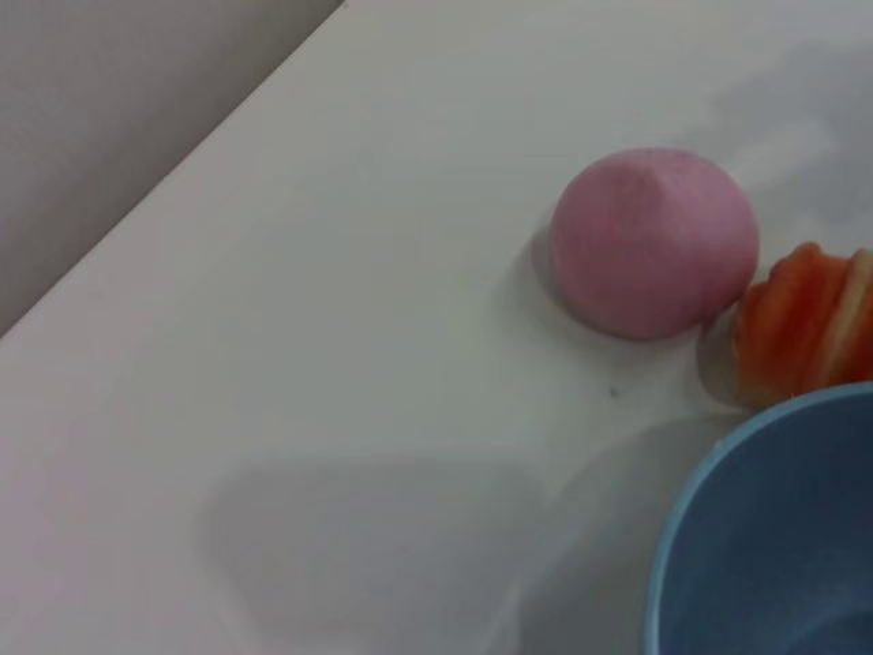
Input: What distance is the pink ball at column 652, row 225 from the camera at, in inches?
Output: I'd say 9.9 inches.
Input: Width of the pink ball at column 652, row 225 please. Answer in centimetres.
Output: The pink ball at column 652, row 225: about 6.4 centimetres.
